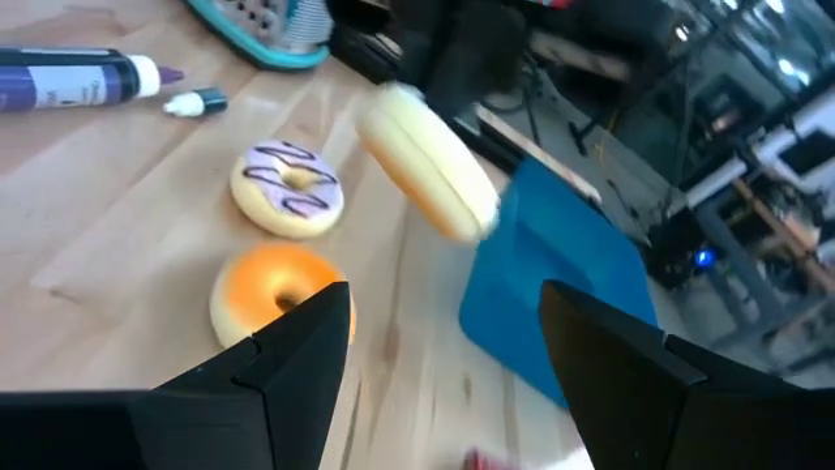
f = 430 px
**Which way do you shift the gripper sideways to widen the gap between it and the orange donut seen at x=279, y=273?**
right

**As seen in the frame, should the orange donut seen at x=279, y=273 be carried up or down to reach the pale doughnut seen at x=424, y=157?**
up

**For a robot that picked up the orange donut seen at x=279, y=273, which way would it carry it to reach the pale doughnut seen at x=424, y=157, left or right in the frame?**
right

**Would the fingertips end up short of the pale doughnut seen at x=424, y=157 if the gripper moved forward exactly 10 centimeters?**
no

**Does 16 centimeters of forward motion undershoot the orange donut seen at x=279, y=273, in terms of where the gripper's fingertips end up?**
no

